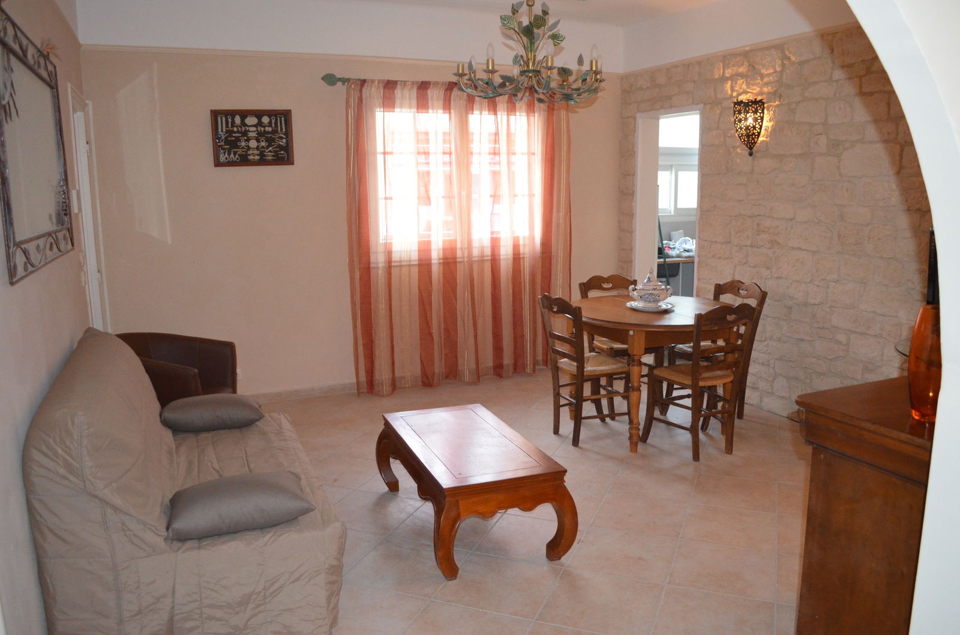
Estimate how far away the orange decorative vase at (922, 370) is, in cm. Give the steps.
Opposite edges: (924, 305), (924, 422)
Actual span ≈ 28.5 cm
Apparent span = 422 − 305 = 117 px
Focal length ≈ 720 px
Distance from the camera = focal length × actual span ÷ apparent span = 720 × 28.5 ÷ 117 = 175.4 cm
